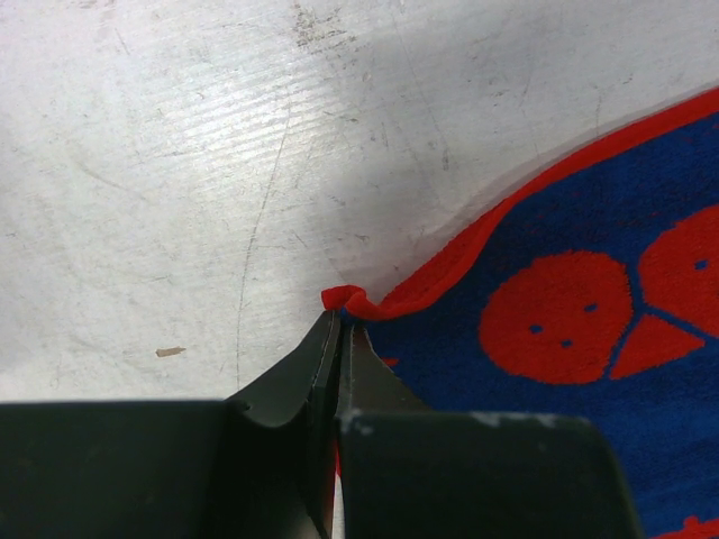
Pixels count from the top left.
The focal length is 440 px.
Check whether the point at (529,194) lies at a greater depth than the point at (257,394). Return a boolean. true
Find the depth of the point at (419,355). roughly 169 mm
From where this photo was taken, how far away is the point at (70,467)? roughly 30 mm
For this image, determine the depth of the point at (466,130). roughly 143 mm
